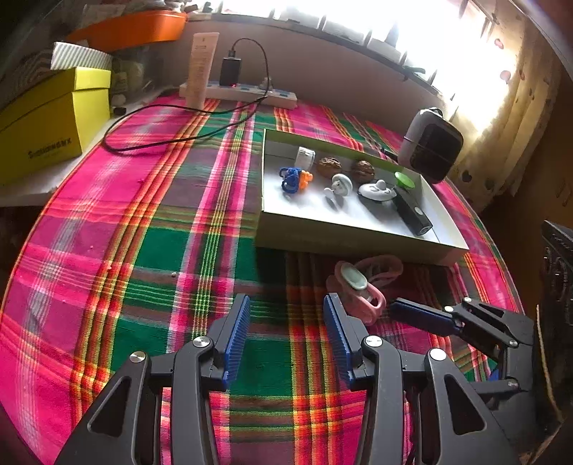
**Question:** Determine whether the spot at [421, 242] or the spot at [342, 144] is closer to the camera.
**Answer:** The spot at [421, 242].

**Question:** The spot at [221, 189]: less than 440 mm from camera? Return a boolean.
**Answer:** True

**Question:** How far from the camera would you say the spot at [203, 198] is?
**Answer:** Approx. 185 mm.

